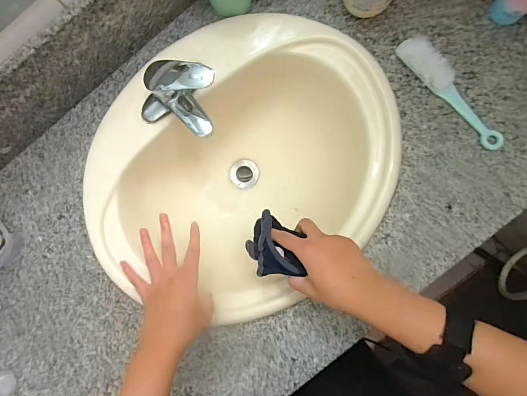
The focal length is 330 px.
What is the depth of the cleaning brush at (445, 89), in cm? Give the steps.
Opposite edges: (405, 40), (503, 143)
Physical size parallel to the image plane ≈ 21.4 cm
Apparent size = √((503 − 405)² + (143 − 40)²) = 142 px
Depth = focal length × physical size ÷ apparent size = 330 × 21.4 ÷ 142 = 49.7 cm
